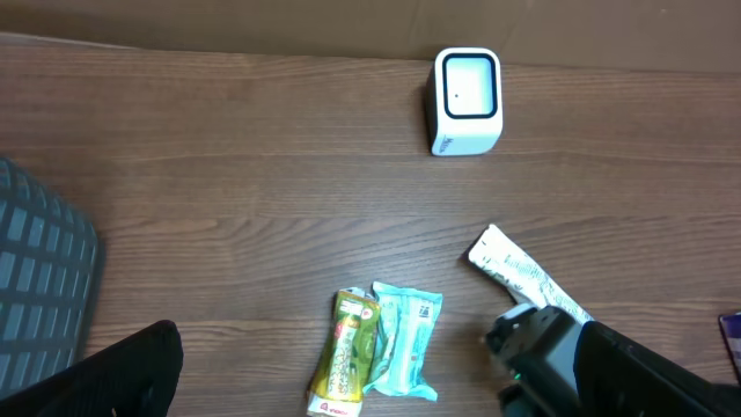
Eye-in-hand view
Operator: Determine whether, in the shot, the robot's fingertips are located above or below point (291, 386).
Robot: Above.
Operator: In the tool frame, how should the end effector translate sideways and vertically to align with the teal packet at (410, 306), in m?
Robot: 0.044 meters right, 0.228 meters down.
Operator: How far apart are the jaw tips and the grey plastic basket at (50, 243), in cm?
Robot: About 36.7 centimeters.
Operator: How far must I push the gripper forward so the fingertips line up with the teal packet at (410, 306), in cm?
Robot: About 28.0 centimeters.
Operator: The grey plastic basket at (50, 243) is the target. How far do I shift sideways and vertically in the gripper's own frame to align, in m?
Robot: 0.284 meters left, 0.099 meters down.
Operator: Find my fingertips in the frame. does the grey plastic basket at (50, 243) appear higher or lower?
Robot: Higher.
